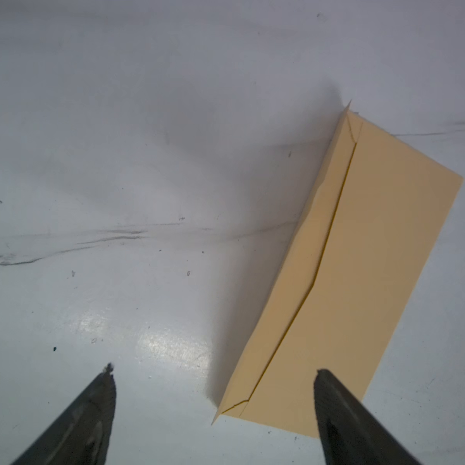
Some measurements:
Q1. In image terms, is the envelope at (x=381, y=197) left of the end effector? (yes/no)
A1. no

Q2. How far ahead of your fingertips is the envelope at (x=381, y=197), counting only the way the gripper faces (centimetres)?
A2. I'd say 12.0 centimetres.

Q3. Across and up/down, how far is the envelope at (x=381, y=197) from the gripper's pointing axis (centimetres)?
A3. Move the gripper 13.4 centimetres right and 2.2 centimetres up.

